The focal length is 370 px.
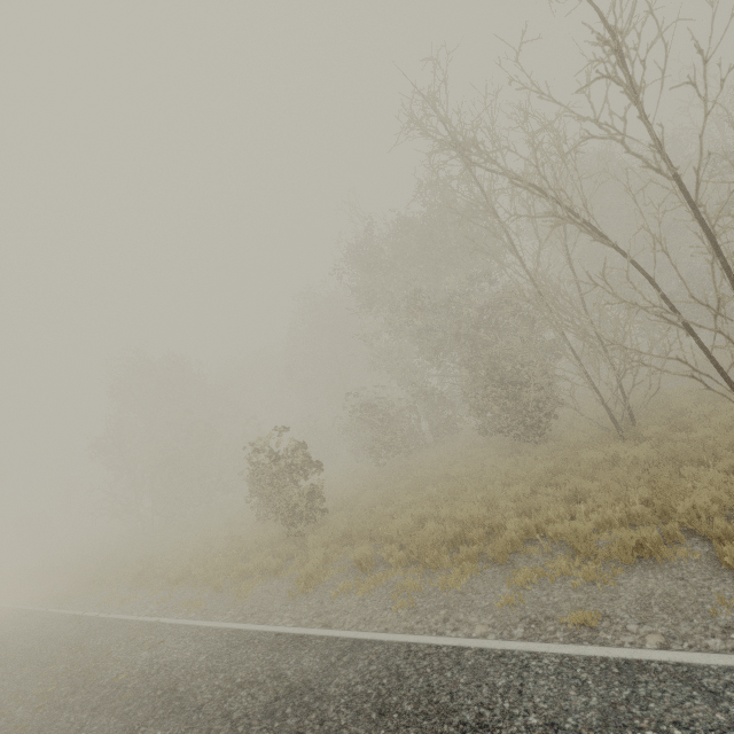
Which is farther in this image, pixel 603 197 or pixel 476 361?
pixel 603 197

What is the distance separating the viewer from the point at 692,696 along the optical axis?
3.11 metres

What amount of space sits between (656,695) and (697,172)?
6.42 metres

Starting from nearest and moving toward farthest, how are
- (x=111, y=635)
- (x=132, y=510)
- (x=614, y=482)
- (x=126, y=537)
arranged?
(x=614, y=482) → (x=111, y=635) → (x=132, y=510) → (x=126, y=537)

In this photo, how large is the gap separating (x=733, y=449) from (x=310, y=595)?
938 centimetres

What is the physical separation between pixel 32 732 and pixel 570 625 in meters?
8.18

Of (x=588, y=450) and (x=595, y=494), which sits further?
(x=588, y=450)

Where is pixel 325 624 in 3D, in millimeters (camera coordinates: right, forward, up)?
(-741, 6500, -4560)

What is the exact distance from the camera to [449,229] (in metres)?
18.7

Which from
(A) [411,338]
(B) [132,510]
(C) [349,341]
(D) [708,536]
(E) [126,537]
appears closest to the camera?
(D) [708,536]

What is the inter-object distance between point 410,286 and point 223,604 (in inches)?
549

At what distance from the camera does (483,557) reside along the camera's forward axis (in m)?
7.06

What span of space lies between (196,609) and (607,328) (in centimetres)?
2563

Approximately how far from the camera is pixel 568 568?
5.66 m

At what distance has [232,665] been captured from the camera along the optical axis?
19.1 ft

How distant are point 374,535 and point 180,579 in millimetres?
6935

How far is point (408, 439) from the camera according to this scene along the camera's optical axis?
67.7 ft

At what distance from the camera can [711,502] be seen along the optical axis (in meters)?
5.56

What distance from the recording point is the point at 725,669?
3.27 meters

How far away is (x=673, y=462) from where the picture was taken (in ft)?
26.7

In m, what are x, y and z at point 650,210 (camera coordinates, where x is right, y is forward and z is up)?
(18.39, 23.78, 10.14)

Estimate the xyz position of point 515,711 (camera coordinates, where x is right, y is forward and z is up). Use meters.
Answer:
(1.41, 3.47, -3.26)

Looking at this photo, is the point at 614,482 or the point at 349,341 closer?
the point at 614,482
